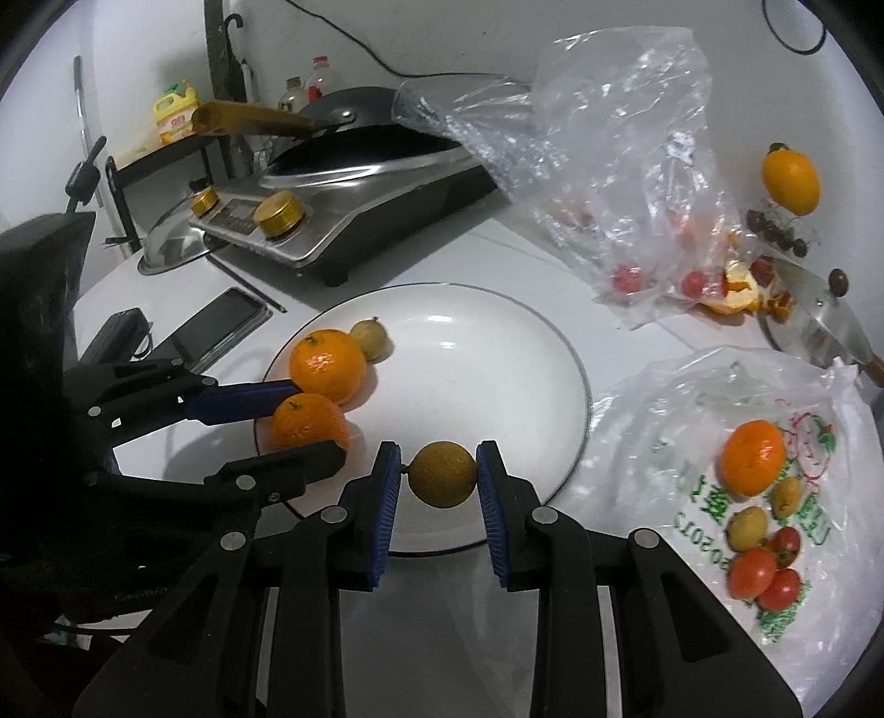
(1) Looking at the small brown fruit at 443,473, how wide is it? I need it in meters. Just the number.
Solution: 0.024
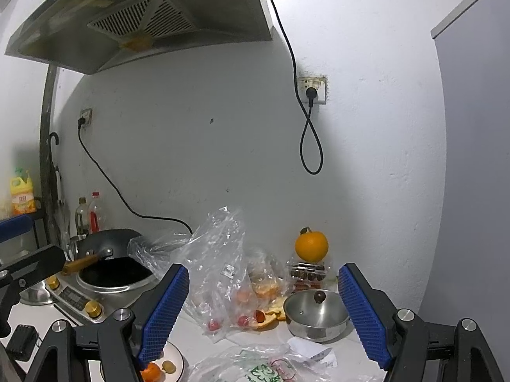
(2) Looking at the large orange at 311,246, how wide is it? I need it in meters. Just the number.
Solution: 0.096
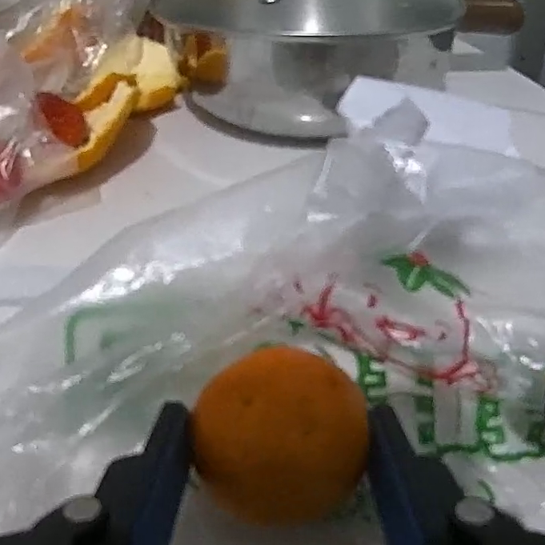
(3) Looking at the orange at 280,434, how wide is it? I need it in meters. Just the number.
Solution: 0.040
